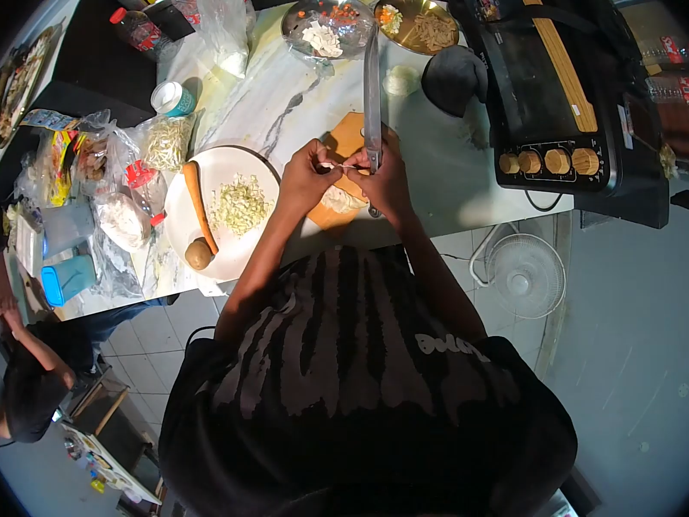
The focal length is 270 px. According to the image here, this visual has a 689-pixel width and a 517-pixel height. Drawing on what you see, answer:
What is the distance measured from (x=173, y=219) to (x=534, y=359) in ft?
9.179

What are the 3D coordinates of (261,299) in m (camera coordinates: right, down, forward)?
(-0.119, 0.058, 0.365)

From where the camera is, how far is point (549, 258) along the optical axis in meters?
1.052

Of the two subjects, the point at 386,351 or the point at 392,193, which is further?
the point at 392,193

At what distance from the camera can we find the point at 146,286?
0.496 m

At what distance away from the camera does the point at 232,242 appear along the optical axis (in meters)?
0.490

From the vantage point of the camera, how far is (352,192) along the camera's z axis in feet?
1.581

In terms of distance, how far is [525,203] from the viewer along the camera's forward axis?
532 millimetres

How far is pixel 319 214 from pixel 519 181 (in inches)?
16.37

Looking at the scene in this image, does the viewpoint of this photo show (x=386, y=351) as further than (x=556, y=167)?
No

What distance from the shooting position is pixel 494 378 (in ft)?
0.650

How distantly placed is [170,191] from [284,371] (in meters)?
0.442

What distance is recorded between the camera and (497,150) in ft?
1.579

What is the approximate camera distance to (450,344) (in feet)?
0.786

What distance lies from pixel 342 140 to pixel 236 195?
0.716ft

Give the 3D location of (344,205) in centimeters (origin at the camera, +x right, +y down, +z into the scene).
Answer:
(-0.1, -9.7, 48.3)

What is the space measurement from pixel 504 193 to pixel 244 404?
63.2cm

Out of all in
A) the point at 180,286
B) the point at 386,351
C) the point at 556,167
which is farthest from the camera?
the point at 180,286

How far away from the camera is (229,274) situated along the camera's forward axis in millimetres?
506

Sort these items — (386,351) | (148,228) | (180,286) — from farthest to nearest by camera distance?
(180,286) → (148,228) → (386,351)

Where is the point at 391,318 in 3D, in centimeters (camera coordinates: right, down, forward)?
(5.1, 6.5, 27.9)

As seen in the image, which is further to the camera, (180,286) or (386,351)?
(180,286)

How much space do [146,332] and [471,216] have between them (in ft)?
6.699
